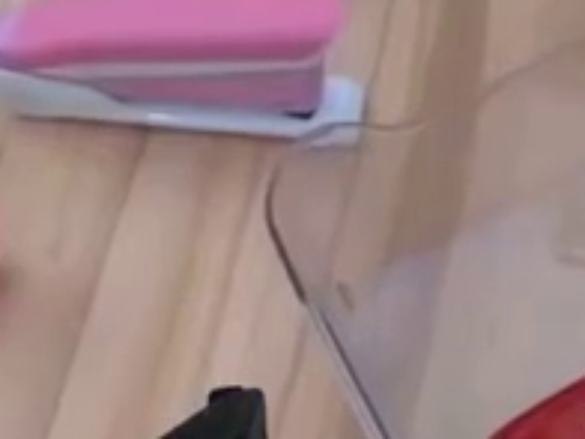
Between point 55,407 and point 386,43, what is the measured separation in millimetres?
218

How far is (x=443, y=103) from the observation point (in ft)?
1.43

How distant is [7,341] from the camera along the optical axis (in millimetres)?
418

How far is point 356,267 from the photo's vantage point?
1.338 ft

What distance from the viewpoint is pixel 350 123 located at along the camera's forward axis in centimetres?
42.8

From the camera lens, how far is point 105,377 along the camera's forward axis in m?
0.40

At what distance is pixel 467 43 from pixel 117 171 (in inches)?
6.69

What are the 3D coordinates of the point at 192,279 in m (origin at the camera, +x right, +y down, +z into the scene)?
(-0.041, 0.026, 0.417)

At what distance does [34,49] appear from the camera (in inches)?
16.47

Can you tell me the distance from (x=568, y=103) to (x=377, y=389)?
0.512 feet

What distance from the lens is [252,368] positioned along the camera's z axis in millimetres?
396

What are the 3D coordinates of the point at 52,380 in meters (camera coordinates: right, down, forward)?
(-0.097, 0.067, 0.407)

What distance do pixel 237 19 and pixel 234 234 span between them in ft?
0.31

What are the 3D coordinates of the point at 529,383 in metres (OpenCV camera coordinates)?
(0.095, 0.065, 0.374)

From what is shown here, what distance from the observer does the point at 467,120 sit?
430mm

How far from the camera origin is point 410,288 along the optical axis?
0.40 m

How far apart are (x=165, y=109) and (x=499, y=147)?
149 millimetres

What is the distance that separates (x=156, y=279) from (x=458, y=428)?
0.14 meters
